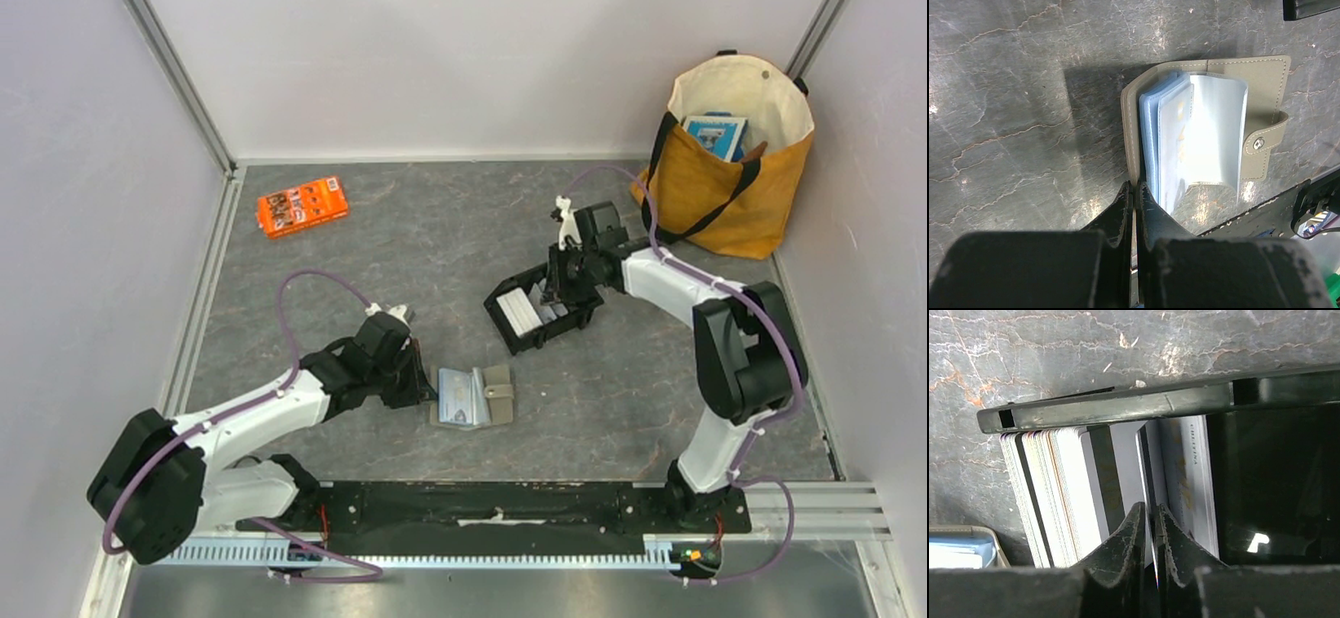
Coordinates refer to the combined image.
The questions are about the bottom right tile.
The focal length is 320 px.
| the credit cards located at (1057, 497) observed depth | 0.14 meters. |
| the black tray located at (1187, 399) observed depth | 0.09 meters. |
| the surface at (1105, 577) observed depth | 0.07 meters. |
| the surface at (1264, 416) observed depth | 0.15 meters. |
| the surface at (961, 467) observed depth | 0.28 meters. |
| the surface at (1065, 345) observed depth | 0.20 meters. |
